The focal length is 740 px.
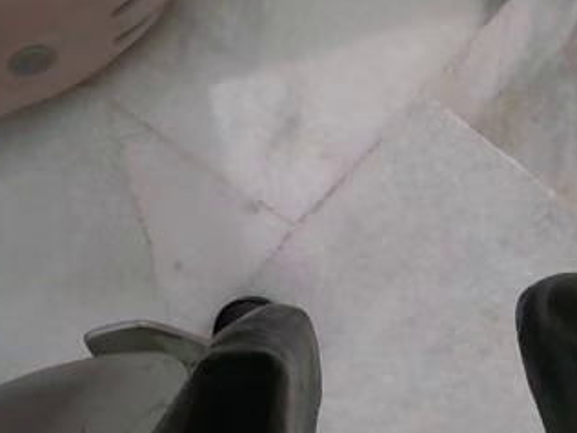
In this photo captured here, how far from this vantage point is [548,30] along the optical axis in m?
0.606

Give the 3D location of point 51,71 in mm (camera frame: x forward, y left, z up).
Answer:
(561, 175, 106)

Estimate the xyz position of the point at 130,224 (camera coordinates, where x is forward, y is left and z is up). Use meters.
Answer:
(0.631, 0.135, -0.007)

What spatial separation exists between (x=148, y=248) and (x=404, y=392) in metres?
0.249

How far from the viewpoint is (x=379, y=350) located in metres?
0.607

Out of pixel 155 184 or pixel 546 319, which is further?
pixel 155 184

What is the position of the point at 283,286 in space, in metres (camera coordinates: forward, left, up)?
(0.617, 0.005, -0.059)

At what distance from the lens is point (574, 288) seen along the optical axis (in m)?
0.090

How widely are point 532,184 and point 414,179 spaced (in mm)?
98

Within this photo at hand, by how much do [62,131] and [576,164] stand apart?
0.432 m

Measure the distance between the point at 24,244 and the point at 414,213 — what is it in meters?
0.334

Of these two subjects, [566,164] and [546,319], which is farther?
[566,164]

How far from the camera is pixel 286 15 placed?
62.3cm

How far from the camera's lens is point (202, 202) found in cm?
62.6

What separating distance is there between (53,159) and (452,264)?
349mm

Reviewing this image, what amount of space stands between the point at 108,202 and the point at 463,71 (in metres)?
0.317

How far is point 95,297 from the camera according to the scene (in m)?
0.633

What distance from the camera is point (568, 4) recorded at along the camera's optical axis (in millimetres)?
606

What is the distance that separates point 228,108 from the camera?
62.5 cm

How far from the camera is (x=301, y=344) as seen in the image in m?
0.084
